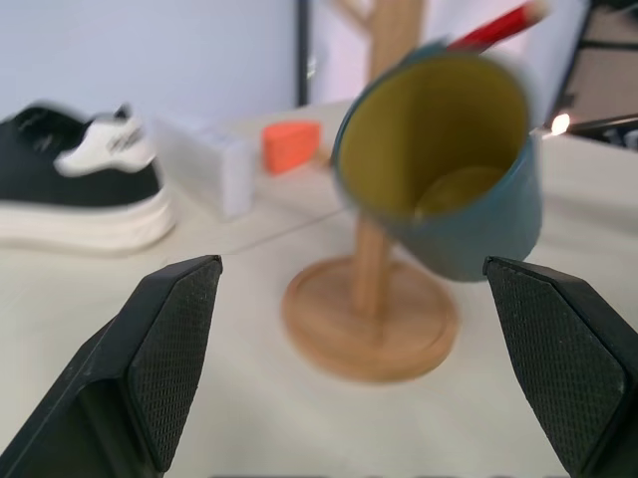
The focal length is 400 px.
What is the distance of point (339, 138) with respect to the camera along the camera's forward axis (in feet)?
0.572

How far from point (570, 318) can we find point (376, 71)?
16.0cm

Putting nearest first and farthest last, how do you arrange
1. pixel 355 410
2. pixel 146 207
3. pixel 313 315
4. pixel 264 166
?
pixel 355 410, pixel 313 315, pixel 146 207, pixel 264 166

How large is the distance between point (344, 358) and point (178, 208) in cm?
26.1

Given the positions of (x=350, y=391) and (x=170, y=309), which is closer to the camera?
(x=170, y=309)

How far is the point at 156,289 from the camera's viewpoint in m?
0.073

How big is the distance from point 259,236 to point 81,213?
15.1cm

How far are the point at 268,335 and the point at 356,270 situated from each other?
0.075 meters

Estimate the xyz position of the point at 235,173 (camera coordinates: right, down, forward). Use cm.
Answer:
(-8.1, -6.5, 38.4)

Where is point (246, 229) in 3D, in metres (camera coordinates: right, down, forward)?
(-0.070, -0.011, 0.385)

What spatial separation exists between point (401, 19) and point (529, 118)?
0.079 meters

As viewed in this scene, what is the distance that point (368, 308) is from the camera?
271mm

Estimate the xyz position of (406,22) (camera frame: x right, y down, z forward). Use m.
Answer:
(0.040, -0.101, 0.181)

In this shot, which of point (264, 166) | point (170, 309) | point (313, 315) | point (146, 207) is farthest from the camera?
point (264, 166)

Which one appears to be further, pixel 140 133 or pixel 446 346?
pixel 140 133

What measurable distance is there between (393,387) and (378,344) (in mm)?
29

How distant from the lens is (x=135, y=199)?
0.333 m

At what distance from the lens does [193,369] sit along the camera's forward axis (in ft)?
0.264

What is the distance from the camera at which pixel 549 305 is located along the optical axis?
0.074m

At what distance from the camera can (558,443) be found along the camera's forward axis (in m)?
0.072

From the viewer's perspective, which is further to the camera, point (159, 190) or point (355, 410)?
point (159, 190)

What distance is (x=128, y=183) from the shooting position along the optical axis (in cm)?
32.7

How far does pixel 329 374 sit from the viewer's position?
243mm
